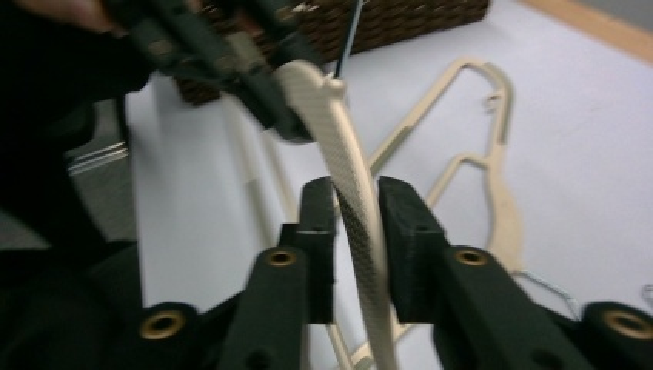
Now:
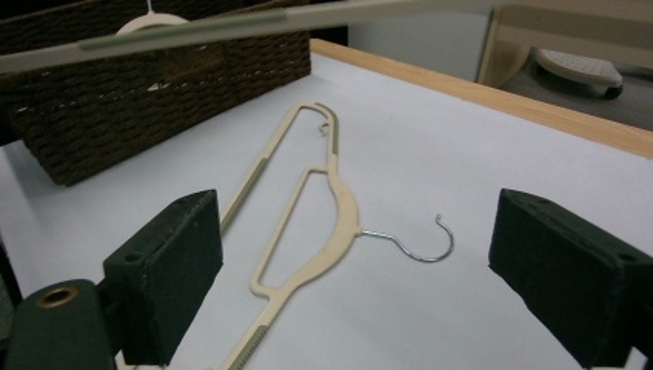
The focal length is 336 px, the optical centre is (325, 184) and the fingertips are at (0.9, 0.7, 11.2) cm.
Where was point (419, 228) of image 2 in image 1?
[614, 296]
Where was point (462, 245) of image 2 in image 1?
out of view
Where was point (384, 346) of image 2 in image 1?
out of view
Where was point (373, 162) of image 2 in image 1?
[555, 170]
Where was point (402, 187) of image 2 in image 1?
[594, 221]
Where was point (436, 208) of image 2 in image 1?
[645, 274]
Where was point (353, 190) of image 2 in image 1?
[519, 203]
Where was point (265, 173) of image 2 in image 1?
[404, 146]
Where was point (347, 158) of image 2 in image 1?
[518, 153]
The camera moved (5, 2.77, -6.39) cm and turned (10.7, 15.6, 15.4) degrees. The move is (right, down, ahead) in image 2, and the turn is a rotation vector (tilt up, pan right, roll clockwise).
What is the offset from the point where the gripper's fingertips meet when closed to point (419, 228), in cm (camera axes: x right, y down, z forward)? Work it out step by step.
Same point in image 1: (614, 296)
Lens distortion: small
Corrected for the turn = (614, 296) rotated by (-10.7, -15.6, -15.4) degrees = (517, 281)
Parallax in x = 517 − 419 = 98 px
Pixels from centre = 517 − 325 = 192 px
Depth = (focal length × move right − pixels from centre × move ahead) / parallax = (336 × 5 − 192 × (-6.39)) / 98 = (1680 − (-1226.88)) / 98 = 2906.88 / 98 = 29.7 cm
Right of the camera = (x − centre x) × depth / focal length = (419 − 325) × 29.7 / 336 = 8.3 cm
Down from the camera = (y − centre y) × depth / focal length = (228 − 184) × 29.7 / 336 = 3.9 cm
From the fingertips = (right, down, depth) − fingertips = (8.3, 3.9, 29.7) − (0.9, 0.7, 11.2) = (7.4, 3.2, 18.5) cm
Is that point where the fingertips would close? no
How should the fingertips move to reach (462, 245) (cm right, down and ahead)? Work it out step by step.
Same point in image 1: out of view, so can't triangulate
Depth ≈ 27.7 cm
Right of the camera = (x − centre x) × depth / focal length = (462 − 325) × 27.7 / 336 = 11.3 cm
Down from the camera = (y − centre y) × depth / focal length = (245 − 184) × 27.7 / 336 = 5.0 cm
From the fingertips = (right, down, depth) − fingertips = (11.3, 5.0, 27.7) − (0.9, 0.7, 11.2) = (10.4, 4.3, 16.5) cm
Is that point where the fingertips would close? no
